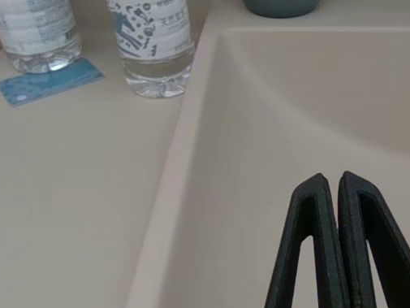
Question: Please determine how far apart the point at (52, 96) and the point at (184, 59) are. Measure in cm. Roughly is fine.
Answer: ~12 centimetres.

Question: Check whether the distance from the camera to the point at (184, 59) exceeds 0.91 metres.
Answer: No.

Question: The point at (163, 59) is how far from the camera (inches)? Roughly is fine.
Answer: ~18 inches.

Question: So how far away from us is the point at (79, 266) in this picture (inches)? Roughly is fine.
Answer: ~13 inches.

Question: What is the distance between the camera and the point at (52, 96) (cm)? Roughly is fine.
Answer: ~50 centimetres.

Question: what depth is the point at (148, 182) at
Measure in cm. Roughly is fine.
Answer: ~38 centimetres.

